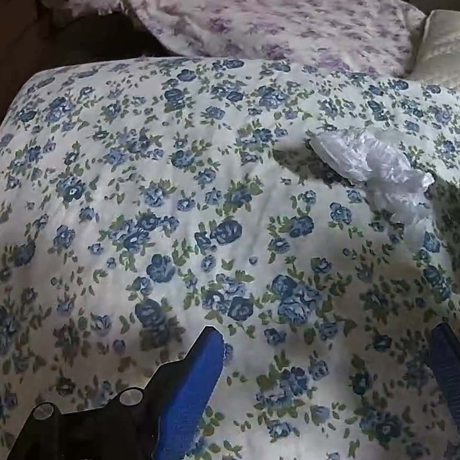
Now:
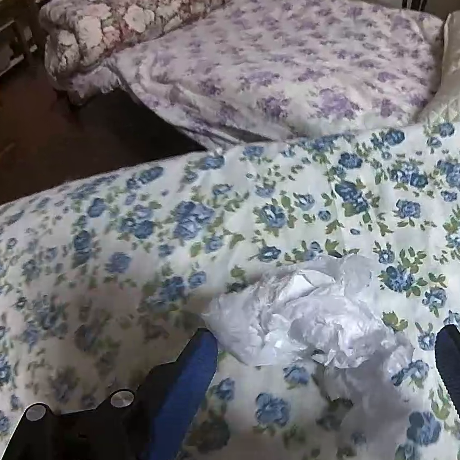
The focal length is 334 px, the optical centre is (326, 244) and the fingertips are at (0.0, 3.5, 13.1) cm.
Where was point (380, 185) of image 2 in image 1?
[395, 110]
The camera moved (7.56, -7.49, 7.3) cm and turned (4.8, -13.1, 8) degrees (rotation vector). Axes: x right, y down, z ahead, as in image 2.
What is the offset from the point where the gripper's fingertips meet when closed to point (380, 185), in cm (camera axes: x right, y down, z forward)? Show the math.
In image 1: (395, 110)
Lens distortion: large, but it has little effect on this depth
With the camera's turn undone = (395, 110) rotated by (-4.8, 13.1, -8) degrees = (457, 120)
Disparity in x = 457 - 380 = 77 px
Pixels from centre = 457 - 326 = 131 px
Depth = (focal length · move right - pixels from centre · move ahead) / disparity = (334 · 7.56 - 131 · 7.3) / 77 = (2525.04 - 956.3) / 77 = 1568.74 / 77 = 20.4 cm
Right of the camera = (x - centre x) · depth / focal length = (380 - 326) · 20.4 / 334 = 3.3 cm
Down from the camera = (y - centre y) · depth / focal length = (185 - 244) · 20.4 / 334 = -3.6 cm
From the fingertips = (right, down, depth) - fingertips = (3.3, -3.6, 20.4) - (0.0, 3.5, 13.1) = (3.3, -7.1, 7.3) cm
Between the fingers? no
